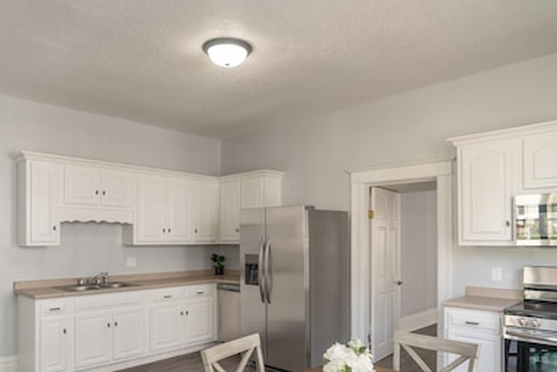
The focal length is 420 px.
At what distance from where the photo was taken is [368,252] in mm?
4811

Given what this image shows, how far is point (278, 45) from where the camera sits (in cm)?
344

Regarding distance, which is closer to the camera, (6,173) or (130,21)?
(130,21)

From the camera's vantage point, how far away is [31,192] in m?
4.09

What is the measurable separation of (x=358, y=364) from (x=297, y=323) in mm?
2904

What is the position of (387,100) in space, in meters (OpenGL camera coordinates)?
(1.14, 0.88, -4.70)

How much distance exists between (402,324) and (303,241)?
279cm

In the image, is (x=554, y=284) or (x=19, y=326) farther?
(x=19, y=326)

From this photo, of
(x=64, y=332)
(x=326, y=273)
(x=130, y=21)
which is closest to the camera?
(x=130, y=21)

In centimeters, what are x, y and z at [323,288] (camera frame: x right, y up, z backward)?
(48, -113, -451)

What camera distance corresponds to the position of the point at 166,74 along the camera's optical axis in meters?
3.92

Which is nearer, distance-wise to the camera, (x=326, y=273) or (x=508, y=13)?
(x=508, y=13)

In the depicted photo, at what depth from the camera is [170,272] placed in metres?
5.55

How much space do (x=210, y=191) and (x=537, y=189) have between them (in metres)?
3.82

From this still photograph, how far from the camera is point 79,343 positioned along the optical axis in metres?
3.96

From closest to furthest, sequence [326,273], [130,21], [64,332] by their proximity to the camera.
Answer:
1. [130,21]
2. [64,332]
3. [326,273]

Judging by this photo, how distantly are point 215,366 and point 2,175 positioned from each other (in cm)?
351

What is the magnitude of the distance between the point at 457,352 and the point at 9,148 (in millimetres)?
4525

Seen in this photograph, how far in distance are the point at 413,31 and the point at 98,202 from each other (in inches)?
140

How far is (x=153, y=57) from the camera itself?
355 centimetres

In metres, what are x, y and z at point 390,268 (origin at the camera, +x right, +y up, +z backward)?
(1.36, -1.04, -5.21)

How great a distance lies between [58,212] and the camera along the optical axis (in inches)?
169

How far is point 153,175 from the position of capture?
5180 millimetres
